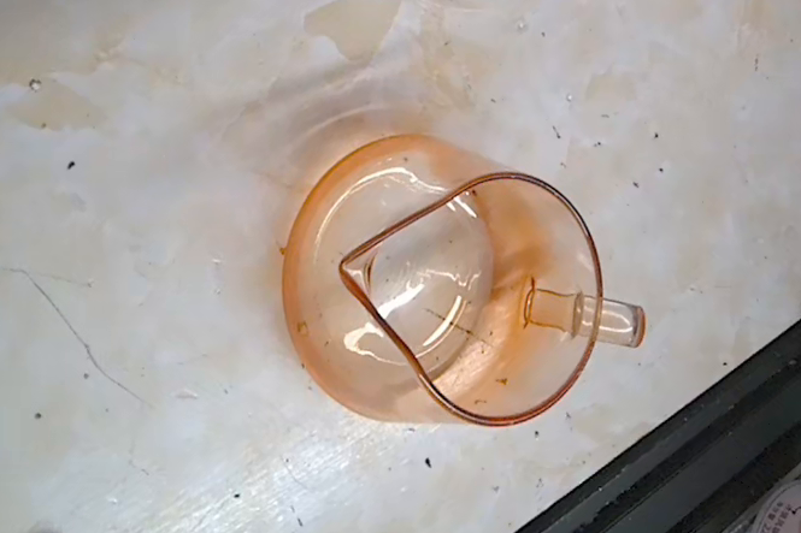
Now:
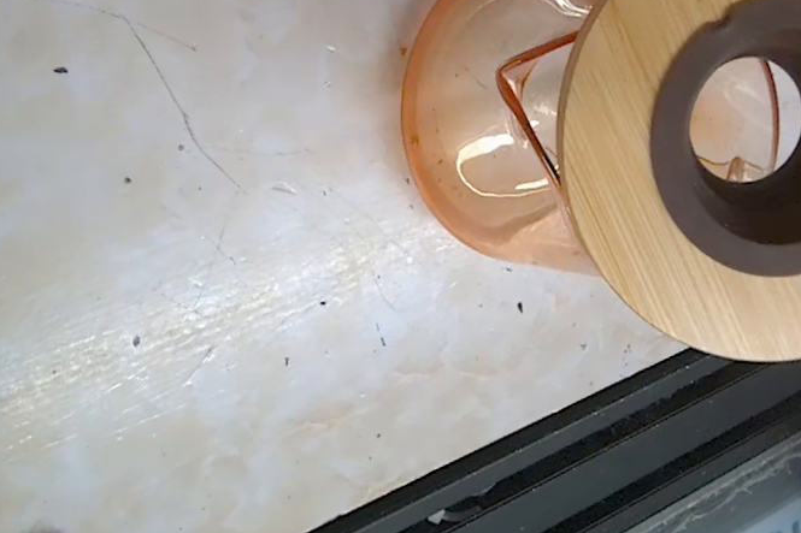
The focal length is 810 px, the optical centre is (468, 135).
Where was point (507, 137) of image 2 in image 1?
[389, 309]
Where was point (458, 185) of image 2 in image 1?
[350, 360]
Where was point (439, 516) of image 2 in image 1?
out of view
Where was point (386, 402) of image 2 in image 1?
out of view
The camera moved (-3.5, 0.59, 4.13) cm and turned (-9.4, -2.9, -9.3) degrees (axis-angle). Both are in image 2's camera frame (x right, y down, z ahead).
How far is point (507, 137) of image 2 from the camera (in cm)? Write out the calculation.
Match in image 1: (389, 309)
Lens distortion: small, but non-square pixels can throw off triangulation
Depth by eye ≈ 29.2 cm
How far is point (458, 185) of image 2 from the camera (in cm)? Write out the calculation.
Match in image 1: (350, 360)
Lens distortion: small, but non-square pixels can throw off triangulation
Depth by eye ≈ 28.3 cm
